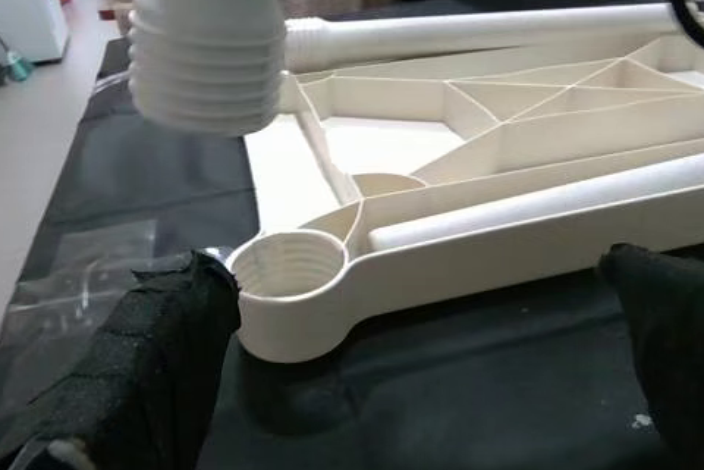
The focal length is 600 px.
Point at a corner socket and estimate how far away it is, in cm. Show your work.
Position in the image: (292, 268)
Opposite edges: (285, 234), (303, 359)
Span in the image = sqrt((303 - 285)^2 + (359 - 234)^2) = 126 px
True span: about 5.6 cm
Distance = focal length * true span / span in the image = 600 * 5.6 / 126 = 26.7 cm
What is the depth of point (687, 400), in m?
0.079
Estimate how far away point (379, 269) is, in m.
0.259
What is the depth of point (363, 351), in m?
0.255
